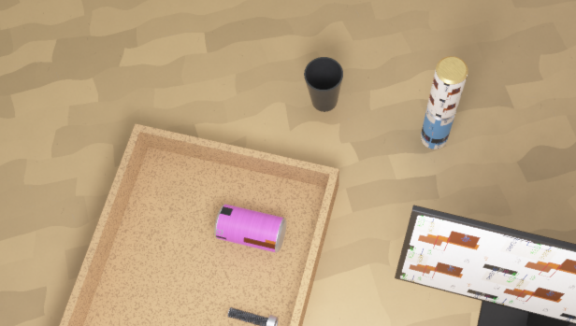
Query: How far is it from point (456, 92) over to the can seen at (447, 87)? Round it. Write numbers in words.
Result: three centimetres
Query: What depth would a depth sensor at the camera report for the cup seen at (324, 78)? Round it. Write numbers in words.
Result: one hundred fifty-four centimetres
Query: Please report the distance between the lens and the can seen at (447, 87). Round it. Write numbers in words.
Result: one hundred twenty-eight centimetres
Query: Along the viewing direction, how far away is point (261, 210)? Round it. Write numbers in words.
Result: one hundred forty-eight centimetres
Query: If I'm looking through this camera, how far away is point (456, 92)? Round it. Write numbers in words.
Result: one hundred thirty centimetres
